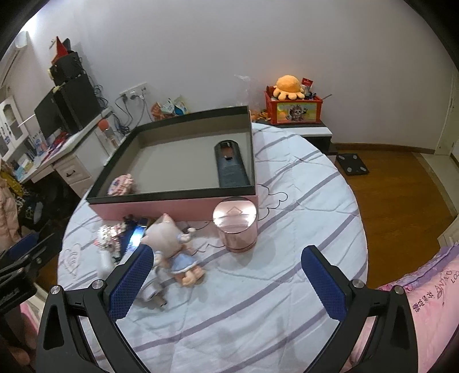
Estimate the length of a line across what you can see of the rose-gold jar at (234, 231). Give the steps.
Actual size ≈ 6.4 cm
Endpoints: (234, 197), (235, 252)
Size in pixels = √((235 − 234)² + (252 − 197)²) = 55 px
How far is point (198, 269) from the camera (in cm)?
18.4
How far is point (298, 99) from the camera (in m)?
0.836
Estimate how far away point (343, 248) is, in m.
0.173
